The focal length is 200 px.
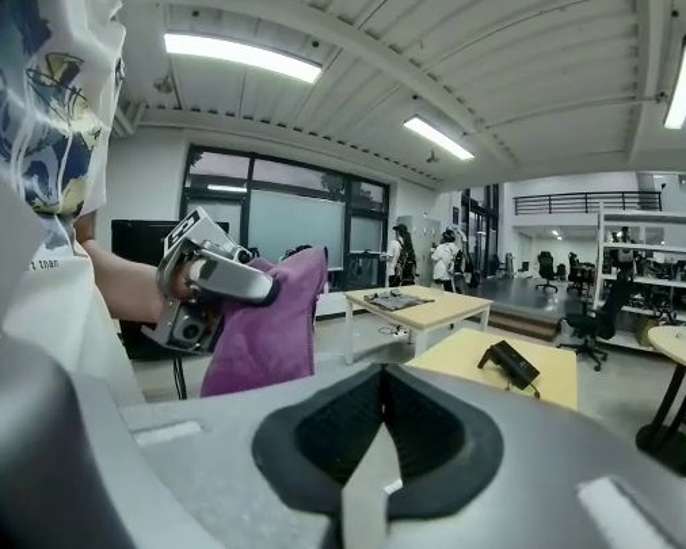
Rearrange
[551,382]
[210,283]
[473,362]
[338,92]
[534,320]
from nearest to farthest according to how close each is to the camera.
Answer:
1. [210,283]
2. [551,382]
3. [473,362]
4. [338,92]
5. [534,320]

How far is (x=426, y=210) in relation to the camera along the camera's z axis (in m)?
3.747

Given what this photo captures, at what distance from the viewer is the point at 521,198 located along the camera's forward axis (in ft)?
16.122

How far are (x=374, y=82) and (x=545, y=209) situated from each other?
6627 millimetres

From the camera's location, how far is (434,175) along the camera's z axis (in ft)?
11.251

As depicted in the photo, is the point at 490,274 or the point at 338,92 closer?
the point at 338,92

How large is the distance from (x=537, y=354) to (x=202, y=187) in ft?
11.323

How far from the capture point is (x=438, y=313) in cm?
116.3

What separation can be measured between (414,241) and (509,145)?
6.578ft

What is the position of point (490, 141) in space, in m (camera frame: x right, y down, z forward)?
(1.698, -1.608, 1.771)

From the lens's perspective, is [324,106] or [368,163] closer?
[324,106]

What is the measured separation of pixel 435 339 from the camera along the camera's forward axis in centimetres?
229.8

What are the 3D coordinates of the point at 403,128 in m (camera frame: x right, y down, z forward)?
(0.675, -1.792, 2.083)

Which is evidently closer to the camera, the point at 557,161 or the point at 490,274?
the point at 557,161

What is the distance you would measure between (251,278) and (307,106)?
8.218 ft

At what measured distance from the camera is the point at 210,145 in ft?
7.320

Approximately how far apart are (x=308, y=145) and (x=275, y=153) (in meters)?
0.470

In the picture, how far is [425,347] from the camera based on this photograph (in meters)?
1.040

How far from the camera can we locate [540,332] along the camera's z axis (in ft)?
6.047

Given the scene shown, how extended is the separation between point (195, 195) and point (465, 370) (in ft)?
10.398

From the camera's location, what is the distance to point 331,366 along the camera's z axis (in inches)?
72.17

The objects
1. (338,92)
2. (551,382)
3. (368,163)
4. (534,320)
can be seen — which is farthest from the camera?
(368,163)

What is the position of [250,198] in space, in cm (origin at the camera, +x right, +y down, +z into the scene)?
(-127.4, -100.0, 262.4)
